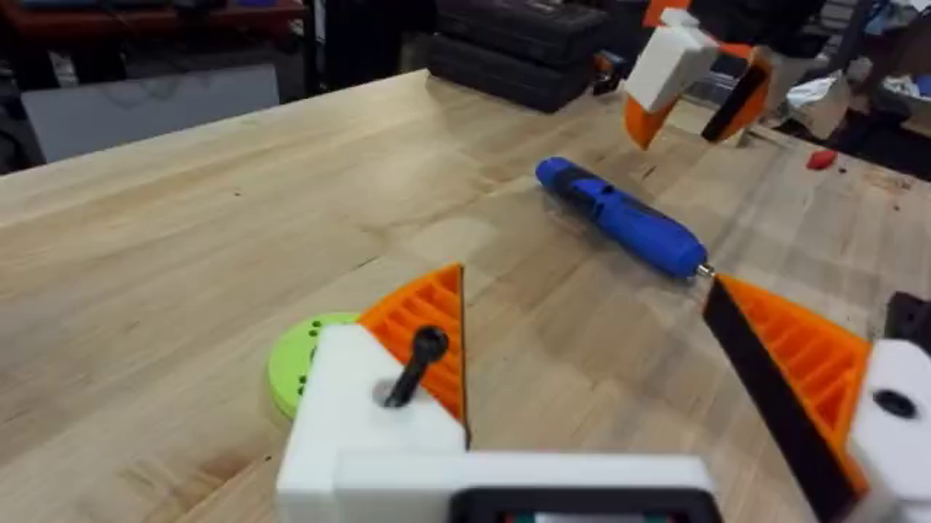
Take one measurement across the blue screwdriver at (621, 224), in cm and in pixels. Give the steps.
True size ≈ 4.5 cm
Edges: (612, 239), (638, 200)
Apparent size = √((638 − 612)² + (239 − 200)²) = 47 px
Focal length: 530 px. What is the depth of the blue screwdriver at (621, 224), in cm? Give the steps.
Depth = focal length × true size ÷ apparent size = 530 × 4.5 ÷ 47 = 50.7 cm
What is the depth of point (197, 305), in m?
0.390
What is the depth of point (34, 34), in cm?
114.4
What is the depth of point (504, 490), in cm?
11.5
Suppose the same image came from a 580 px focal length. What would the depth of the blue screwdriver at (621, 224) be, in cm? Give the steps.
Depth = focal length × true size ÷ apparent size = 580 × 4.5 ÷ 47 = 55.5 cm
